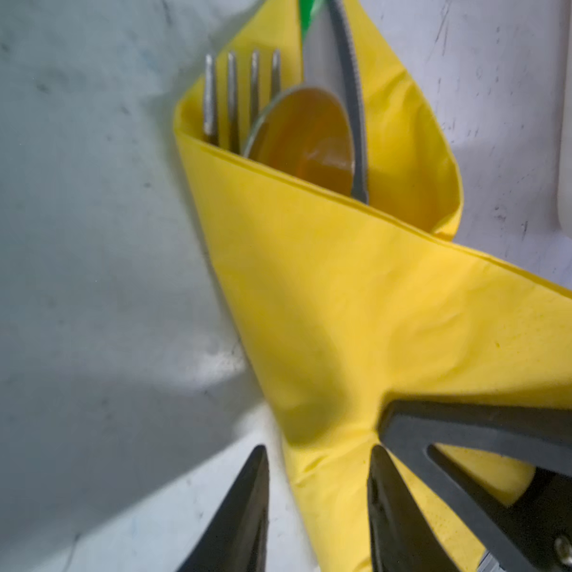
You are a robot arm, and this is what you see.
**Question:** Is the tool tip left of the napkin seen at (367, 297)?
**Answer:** Yes

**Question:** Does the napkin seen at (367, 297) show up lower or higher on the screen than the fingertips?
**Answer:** Higher

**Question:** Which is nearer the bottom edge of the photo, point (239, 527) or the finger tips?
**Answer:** Point (239, 527)

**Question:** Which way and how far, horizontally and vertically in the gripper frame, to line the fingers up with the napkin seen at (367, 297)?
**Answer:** 13 mm right, 45 mm up

